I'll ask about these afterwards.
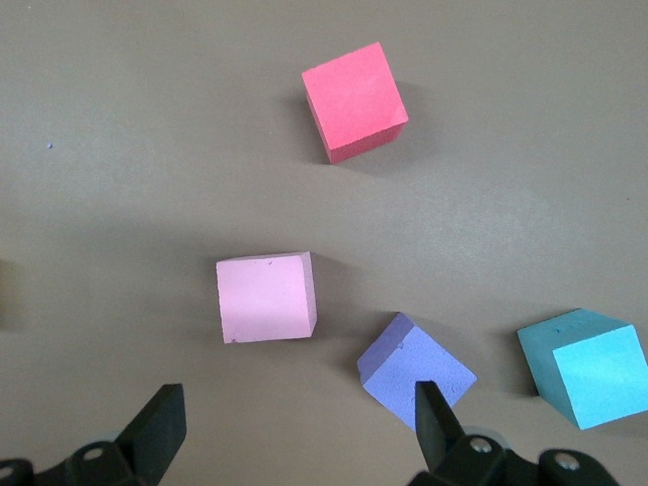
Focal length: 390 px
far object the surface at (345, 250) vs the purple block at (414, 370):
the surface at (345, 250)
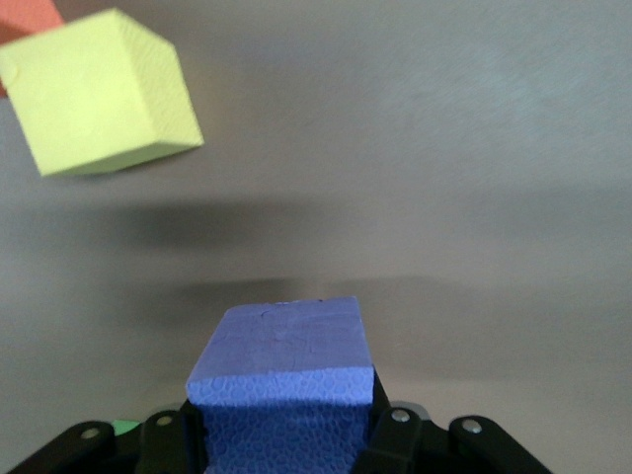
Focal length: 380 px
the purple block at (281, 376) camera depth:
4.5 in
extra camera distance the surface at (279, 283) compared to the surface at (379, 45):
1.4 in
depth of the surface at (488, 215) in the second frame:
9.2 in
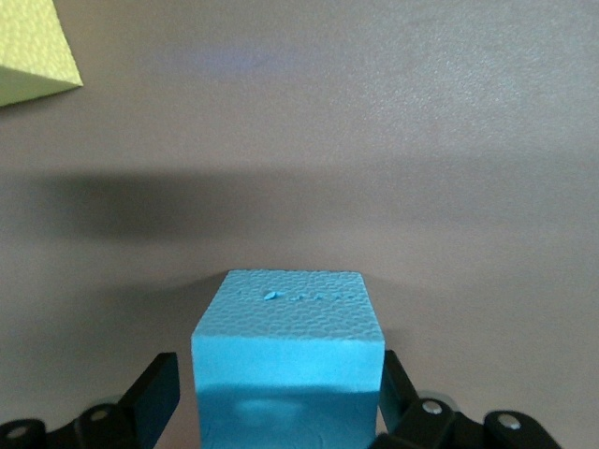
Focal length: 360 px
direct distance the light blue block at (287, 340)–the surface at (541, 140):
5.3 in
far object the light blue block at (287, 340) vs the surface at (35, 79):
the surface at (35, 79)
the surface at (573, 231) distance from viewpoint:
6.3 in
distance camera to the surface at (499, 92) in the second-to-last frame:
8.6 in
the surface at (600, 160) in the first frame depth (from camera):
12.8 in
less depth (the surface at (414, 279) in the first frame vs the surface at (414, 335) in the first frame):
the surface at (414, 335) in the first frame
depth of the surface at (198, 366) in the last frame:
4.4 in
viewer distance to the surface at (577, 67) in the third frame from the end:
12.8 in
